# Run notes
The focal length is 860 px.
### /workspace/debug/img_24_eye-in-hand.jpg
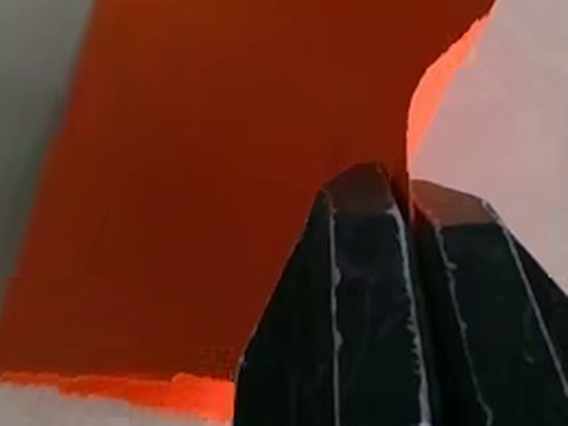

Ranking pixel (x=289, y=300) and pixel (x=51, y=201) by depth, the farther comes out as pixel (x=51, y=201).
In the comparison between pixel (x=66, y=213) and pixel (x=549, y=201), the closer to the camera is pixel (x=66, y=213).
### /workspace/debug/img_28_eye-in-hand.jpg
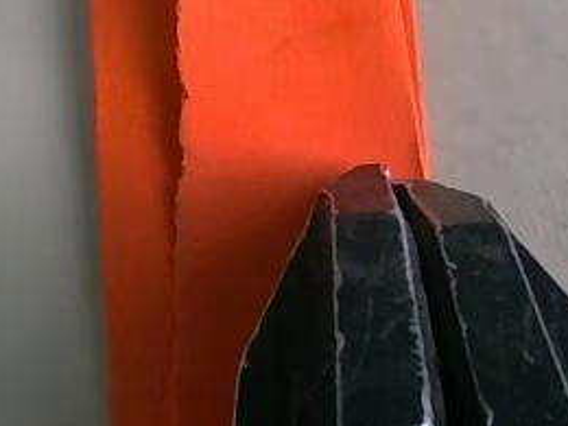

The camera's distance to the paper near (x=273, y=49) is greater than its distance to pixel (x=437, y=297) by 4.0 centimeters.
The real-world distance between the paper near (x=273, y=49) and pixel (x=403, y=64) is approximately 1.7 centimeters.
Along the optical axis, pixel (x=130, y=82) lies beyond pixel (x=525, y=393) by 5.3 centimeters.
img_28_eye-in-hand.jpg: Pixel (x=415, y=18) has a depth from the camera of 11.8 centimeters.
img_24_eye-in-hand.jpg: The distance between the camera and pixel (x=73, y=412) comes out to 11.0 centimeters.
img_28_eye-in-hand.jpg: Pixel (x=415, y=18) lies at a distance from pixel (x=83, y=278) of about 5.7 centimeters.
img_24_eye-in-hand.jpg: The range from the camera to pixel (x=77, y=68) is 12.6 centimeters.
